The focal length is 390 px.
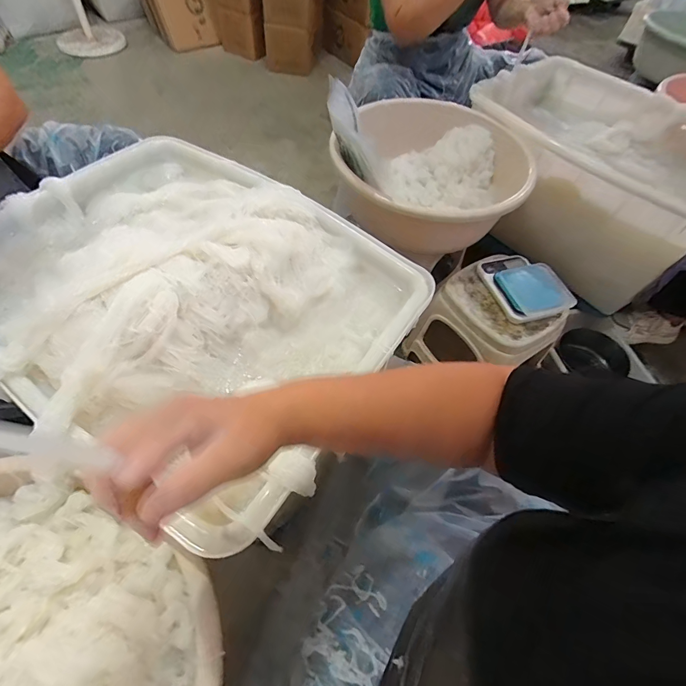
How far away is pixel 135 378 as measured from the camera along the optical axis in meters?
0.48

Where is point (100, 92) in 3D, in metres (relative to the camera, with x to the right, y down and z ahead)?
(-1.026, -1.060, 1.633)

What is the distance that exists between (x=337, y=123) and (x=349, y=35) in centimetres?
137.6

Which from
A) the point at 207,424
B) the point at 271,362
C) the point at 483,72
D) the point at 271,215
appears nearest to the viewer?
the point at 207,424

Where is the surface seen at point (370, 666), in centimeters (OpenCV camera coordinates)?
(2.6, 30.2, 36.0)

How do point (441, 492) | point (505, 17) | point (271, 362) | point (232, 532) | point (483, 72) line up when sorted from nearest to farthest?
point (232, 532) < point (441, 492) < point (271, 362) < point (505, 17) < point (483, 72)

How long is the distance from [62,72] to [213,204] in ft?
5.67

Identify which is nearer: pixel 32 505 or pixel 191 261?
pixel 32 505

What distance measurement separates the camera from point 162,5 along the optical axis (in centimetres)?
186.5

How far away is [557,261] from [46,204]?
1.40 m

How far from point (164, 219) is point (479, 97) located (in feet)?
2.78

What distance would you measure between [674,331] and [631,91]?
713 millimetres

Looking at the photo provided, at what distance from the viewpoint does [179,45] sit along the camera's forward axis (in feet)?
6.63

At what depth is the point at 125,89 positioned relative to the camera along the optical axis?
1.63m

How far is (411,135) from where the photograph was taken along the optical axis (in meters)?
1.03

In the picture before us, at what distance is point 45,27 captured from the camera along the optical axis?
1846 mm

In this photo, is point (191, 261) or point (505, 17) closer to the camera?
point (191, 261)

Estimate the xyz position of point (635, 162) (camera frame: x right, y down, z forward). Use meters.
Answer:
(0.821, -0.508, 1.083)

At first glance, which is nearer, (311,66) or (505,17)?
(505,17)

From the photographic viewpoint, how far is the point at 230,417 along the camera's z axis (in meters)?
0.25

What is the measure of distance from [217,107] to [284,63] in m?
0.50

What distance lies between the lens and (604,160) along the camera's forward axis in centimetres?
102.9

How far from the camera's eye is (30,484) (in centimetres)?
45.1
